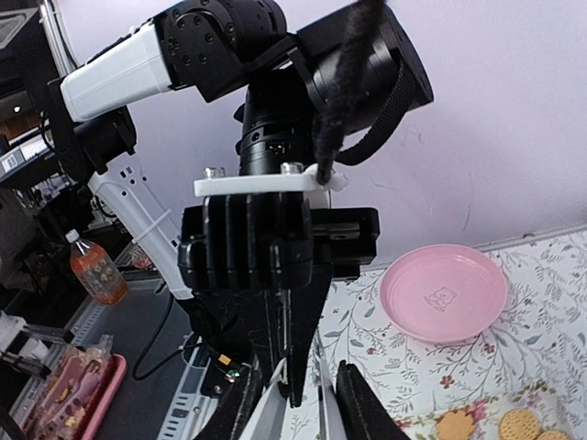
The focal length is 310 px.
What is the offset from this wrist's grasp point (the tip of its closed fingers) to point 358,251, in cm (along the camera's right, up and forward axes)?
(3.2, 3.5, 6.8)

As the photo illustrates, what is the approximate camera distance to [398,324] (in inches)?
16.00

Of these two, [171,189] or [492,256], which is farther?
[171,189]

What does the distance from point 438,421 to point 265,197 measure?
0.352 meters

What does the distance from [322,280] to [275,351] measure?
0.141ft

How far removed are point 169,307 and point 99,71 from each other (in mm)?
493

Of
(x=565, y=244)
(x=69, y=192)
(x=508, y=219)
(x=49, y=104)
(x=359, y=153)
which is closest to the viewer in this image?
(x=359, y=153)

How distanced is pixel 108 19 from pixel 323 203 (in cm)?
56.4

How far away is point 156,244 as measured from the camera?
35.0cm

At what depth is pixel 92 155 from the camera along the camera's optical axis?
294mm

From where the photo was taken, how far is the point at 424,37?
38.4 cm

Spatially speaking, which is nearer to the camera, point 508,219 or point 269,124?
point 269,124

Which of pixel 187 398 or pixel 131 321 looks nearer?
pixel 187 398

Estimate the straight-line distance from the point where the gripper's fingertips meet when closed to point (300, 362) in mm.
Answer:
52

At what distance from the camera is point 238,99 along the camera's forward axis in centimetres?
48.6

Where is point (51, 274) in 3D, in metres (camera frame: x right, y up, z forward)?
(-2.274, -0.530, 2.290)

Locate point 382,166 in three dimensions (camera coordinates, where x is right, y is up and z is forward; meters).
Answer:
(0.149, 0.088, 0.513)

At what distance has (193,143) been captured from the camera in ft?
1.777

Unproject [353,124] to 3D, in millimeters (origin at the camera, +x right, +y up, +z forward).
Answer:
(34, 53, 170)

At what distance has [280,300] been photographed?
14.5 centimetres

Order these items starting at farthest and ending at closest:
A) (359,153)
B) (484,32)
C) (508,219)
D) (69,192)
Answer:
(69,192)
(508,219)
(484,32)
(359,153)

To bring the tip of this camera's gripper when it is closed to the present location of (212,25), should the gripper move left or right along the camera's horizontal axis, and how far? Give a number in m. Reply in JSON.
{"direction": "left", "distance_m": 0.048}

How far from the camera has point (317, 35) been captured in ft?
0.499

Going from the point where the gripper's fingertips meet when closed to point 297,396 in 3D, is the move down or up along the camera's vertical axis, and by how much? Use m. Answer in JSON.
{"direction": "down", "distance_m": 0.040}

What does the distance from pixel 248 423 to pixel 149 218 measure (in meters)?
0.329

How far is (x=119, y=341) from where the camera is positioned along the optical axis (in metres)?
0.538

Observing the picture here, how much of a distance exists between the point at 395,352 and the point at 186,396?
0.315 meters
